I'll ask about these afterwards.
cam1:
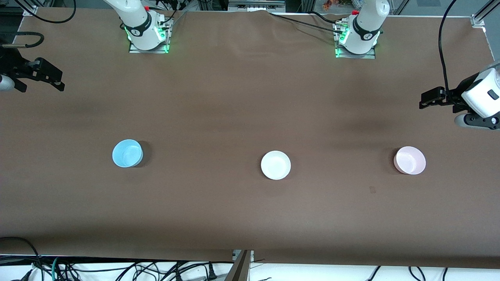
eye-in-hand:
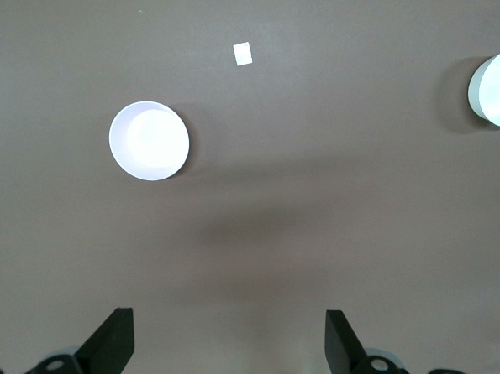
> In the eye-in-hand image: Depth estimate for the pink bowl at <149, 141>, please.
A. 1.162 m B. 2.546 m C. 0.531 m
C. 0.531 m
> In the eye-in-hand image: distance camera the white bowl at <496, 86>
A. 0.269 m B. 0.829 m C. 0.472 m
C. 0.472 m
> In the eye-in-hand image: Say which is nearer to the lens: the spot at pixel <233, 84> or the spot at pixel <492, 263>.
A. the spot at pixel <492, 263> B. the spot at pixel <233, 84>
B. the spot at pixel <233, 84>
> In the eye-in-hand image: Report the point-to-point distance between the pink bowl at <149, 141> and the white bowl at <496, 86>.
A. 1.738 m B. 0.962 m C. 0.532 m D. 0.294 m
C. 0.532 m
